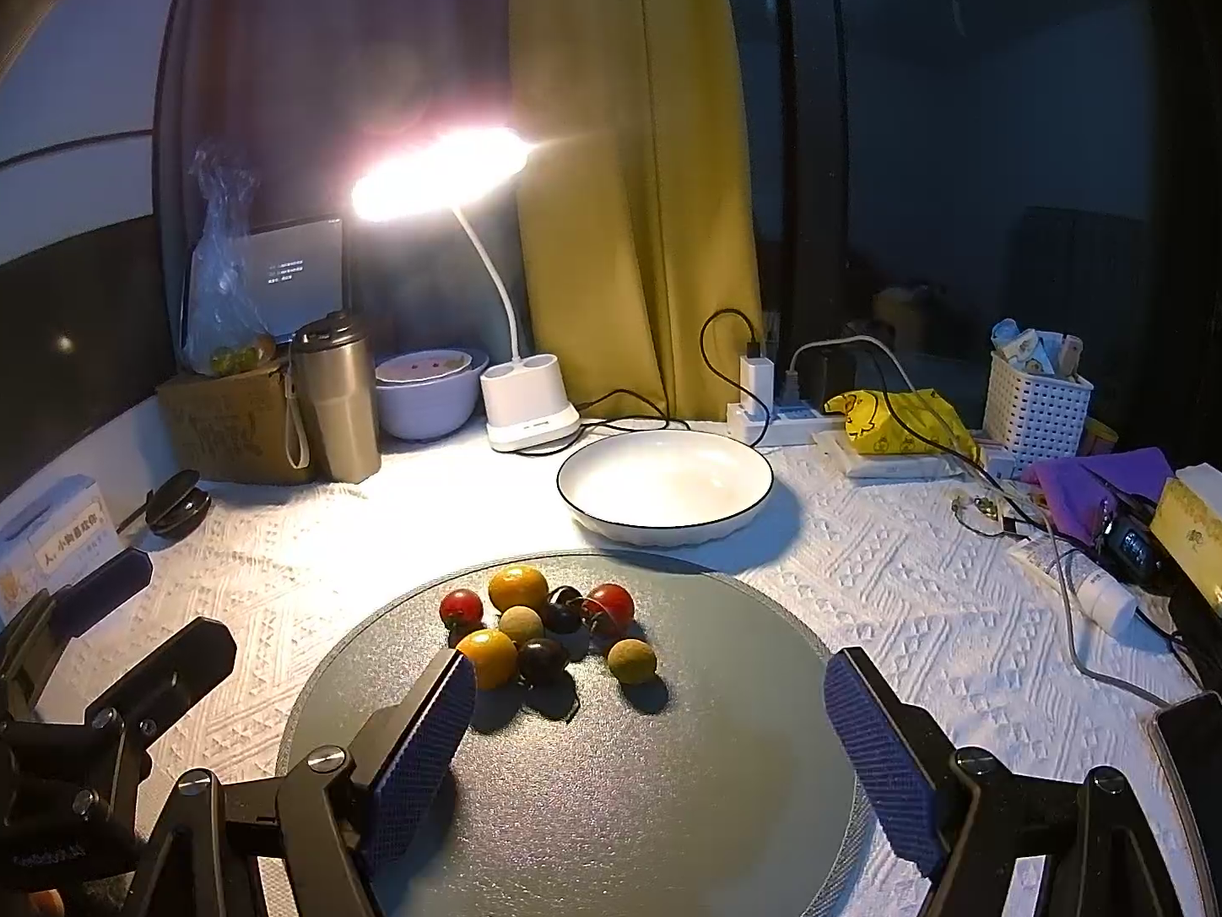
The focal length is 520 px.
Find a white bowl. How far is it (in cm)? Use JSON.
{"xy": [640, 486], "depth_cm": 44.9}
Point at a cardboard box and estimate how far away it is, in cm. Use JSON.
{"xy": [228, 425], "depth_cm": 43.2}
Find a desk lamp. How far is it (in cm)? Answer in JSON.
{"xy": [528, 409], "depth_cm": 55.9}
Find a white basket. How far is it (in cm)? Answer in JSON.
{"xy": [1035, 414], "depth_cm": 40.4}
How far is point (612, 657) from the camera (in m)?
0.26
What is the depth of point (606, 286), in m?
0.51
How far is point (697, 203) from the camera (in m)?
0.45
